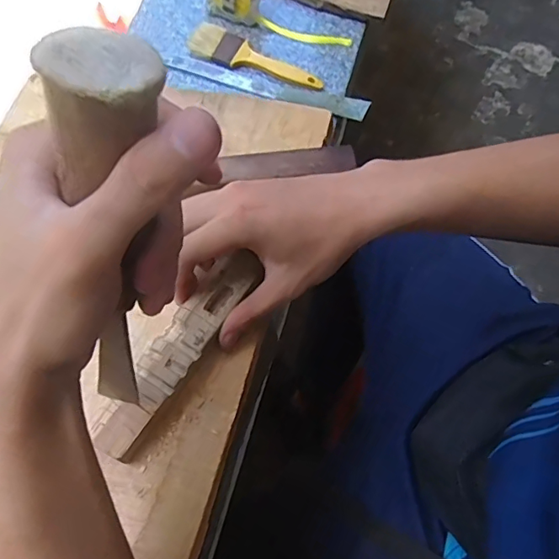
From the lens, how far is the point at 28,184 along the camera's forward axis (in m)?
0.172

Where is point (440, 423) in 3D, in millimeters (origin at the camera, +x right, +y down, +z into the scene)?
(158, 143, 464)

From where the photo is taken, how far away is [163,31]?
655 mm

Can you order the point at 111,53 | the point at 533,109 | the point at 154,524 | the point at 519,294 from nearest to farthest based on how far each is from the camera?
1. the point at 111,53
2. the point at 154,524
3. the point at 519,294
4. the point at 533,109

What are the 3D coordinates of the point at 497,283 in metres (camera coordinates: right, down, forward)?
(0.257, 0.007, 0.576)

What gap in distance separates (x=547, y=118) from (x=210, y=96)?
1.224 metres

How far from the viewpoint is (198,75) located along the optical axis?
2.060 feet

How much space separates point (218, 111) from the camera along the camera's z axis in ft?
1.443

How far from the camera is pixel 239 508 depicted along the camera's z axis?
23.42 inches

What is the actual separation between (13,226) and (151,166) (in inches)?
2.19

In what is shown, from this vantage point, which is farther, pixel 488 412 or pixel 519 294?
pixel 519 294

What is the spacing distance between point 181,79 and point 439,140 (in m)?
0.929

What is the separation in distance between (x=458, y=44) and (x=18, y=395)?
1.598 metres

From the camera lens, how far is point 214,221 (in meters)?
0.305

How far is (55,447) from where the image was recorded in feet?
0.617

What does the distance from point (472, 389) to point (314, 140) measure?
0.278 metres

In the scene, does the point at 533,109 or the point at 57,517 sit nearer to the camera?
the point at 57,517

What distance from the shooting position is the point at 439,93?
1.393 meters

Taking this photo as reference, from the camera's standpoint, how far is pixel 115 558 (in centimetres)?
19.8

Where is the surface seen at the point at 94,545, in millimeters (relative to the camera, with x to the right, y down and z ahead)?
(-76, 110, 190)

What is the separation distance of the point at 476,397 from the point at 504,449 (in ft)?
0.246

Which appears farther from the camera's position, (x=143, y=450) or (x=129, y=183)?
(x=143, y=450)

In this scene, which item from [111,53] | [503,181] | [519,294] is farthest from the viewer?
[519,294]
